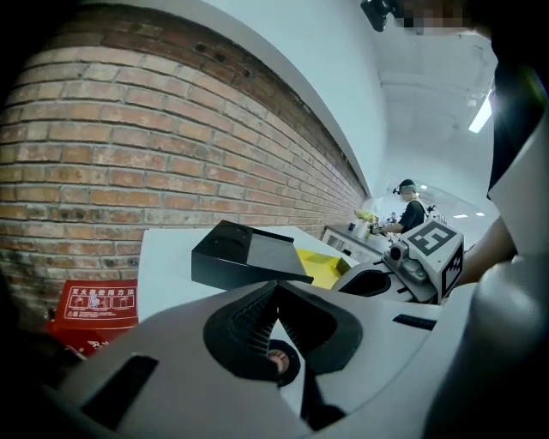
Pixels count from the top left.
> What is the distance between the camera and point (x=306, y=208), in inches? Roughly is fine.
36 in, roughly.
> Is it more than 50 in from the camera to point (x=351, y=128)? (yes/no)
no
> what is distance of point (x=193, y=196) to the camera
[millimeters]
401 mm.
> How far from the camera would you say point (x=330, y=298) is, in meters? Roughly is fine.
About 0.06 m.
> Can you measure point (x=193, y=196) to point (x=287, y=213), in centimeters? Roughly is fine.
53 cm or so.
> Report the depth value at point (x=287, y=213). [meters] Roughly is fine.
Estimated at 0.79 m.
